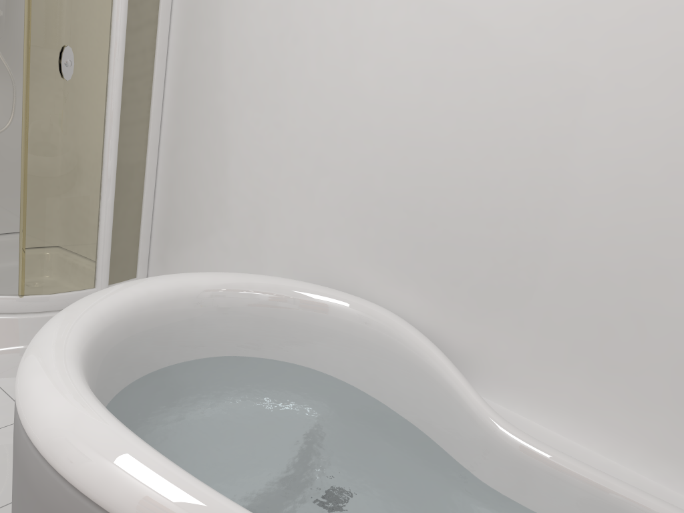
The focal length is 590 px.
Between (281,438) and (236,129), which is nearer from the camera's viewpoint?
(281,438)

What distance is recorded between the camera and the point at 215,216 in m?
2.18

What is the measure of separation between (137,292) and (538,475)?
1.03 m

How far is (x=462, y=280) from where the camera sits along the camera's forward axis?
63.5 inches

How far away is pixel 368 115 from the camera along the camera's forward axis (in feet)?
5.66

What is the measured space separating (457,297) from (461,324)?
7cm

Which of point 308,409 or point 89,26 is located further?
point 89,26

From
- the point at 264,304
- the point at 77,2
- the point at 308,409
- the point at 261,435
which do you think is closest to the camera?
the point at 261,435

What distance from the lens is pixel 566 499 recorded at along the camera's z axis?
125 centimetres

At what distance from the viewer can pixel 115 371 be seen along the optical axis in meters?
1.39

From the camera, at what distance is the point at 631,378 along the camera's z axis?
1.38 metres

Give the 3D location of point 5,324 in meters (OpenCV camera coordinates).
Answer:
(-1.18, 0.24, 2.08)

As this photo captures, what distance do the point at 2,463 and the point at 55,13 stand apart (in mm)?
1374

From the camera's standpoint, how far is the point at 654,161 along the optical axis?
1297 mm

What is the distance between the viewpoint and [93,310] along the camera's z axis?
133 centimetres

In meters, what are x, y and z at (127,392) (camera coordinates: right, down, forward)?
(-0.52, 0.33, 1.42)

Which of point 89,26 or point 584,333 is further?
point 89,26

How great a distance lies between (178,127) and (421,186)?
107cm

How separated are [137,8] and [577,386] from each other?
72.4 inches

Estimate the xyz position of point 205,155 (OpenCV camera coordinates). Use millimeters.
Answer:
(-501, -369, 2173)

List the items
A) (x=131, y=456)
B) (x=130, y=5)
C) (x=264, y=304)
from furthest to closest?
(x=130, y=5), (x=264, y=304), (x=131, y=456)

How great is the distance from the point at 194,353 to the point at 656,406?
1163mm

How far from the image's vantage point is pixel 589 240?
4.60 feet
